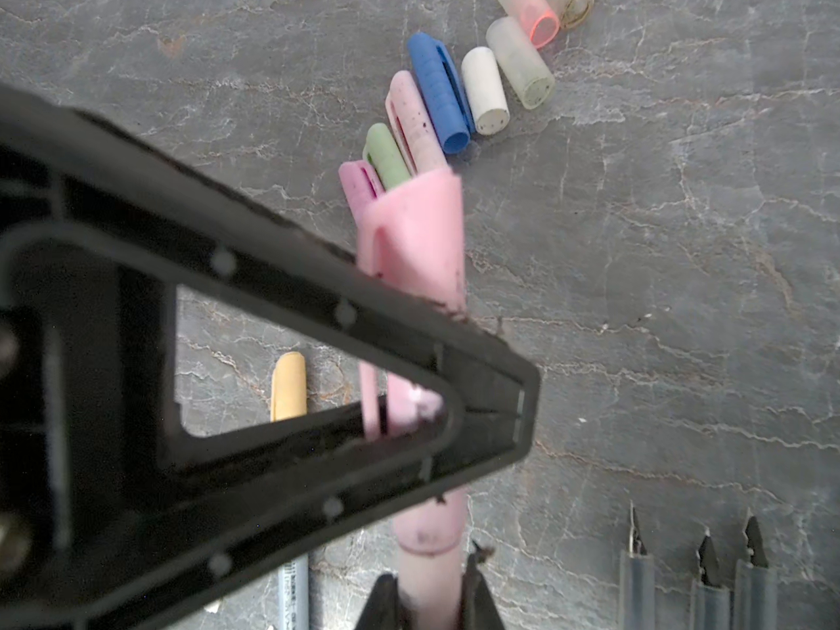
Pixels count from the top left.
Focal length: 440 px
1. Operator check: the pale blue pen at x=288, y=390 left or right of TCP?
left
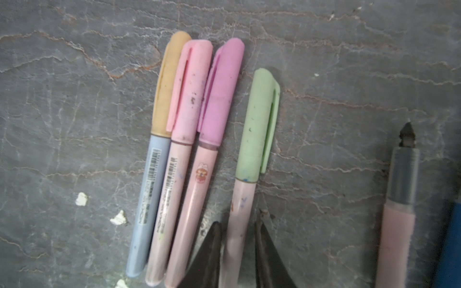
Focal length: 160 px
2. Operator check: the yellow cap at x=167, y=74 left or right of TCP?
left
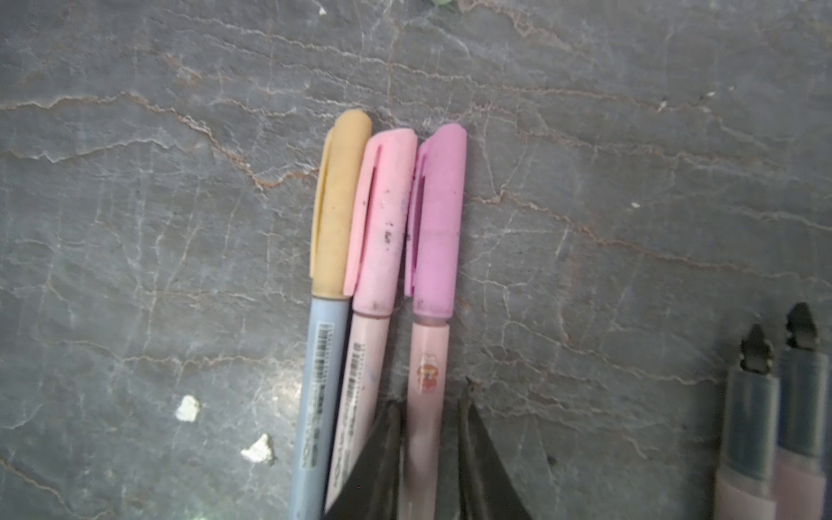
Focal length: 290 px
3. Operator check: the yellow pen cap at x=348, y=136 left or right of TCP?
left
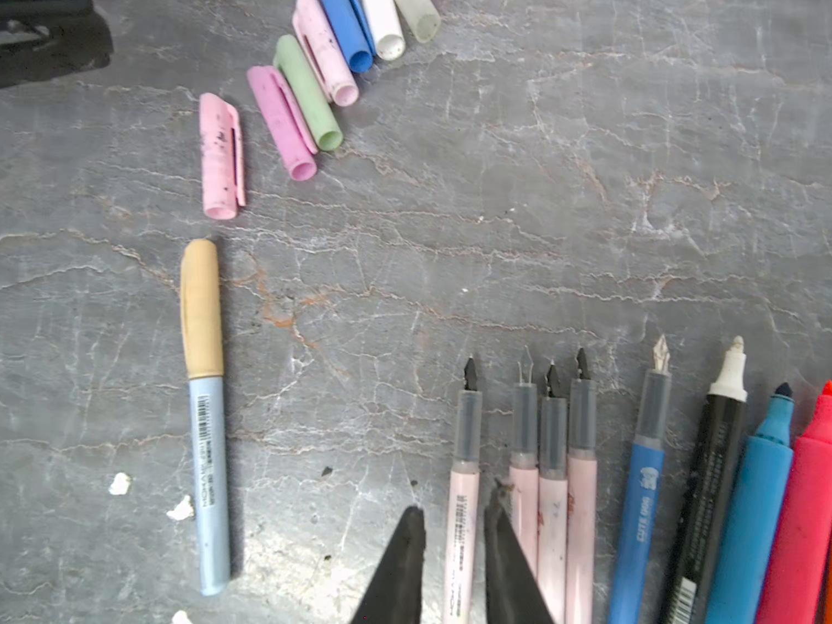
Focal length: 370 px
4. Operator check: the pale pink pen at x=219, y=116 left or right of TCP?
left
